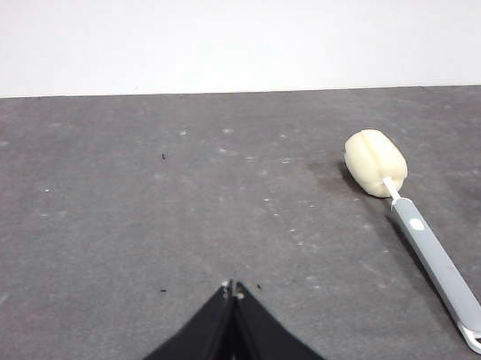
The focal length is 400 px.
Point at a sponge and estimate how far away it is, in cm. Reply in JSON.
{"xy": [373, 159], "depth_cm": 41.2}
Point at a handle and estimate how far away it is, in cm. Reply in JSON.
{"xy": [472, 321], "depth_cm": 27.0}
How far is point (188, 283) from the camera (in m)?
0.311
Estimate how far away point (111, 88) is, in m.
0.709
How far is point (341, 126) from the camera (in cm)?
61.1
